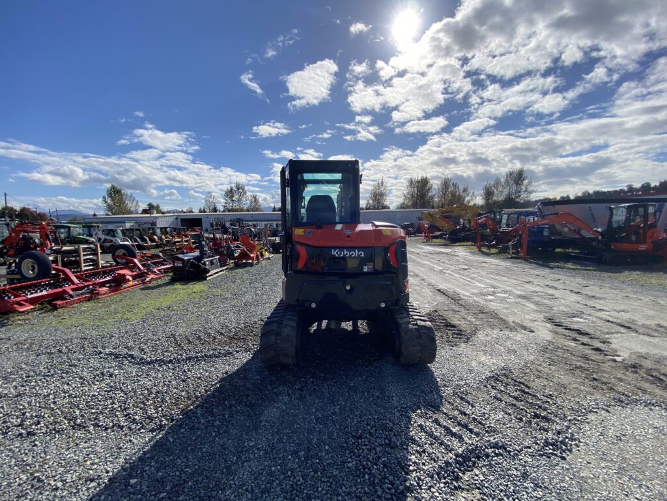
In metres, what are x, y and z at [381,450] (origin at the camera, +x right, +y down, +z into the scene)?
(0.40, 1.69, 2.51)

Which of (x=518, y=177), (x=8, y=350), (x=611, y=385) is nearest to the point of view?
(x=611, y=385)

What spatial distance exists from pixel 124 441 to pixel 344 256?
280 cm

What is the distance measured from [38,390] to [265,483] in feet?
10.5

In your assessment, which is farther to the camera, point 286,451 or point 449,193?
point 449,193

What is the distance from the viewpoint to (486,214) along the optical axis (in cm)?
2439

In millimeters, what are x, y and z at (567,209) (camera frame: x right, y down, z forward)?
(16861, -2931, 21375)

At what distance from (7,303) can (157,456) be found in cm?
669

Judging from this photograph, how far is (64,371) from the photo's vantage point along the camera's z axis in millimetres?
3918

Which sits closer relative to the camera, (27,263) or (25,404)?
(25,404)

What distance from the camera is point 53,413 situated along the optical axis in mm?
3018

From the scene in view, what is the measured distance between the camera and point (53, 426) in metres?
2.83

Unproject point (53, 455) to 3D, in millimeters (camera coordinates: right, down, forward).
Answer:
(-2339, 1713, 2482)

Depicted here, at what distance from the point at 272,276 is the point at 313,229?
7.58 metres

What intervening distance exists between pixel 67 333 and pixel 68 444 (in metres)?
3.68

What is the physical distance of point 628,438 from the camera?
8.59 feet

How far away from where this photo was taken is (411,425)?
2.81m

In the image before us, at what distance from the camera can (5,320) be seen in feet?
20.1

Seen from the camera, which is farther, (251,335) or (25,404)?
(251,335)

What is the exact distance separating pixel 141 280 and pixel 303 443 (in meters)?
9.57

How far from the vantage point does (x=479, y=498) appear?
2.08 m

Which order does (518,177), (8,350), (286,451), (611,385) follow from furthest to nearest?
(518,177)
(8,350)
(611,385)
(286,451)

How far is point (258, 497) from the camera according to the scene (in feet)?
6.85
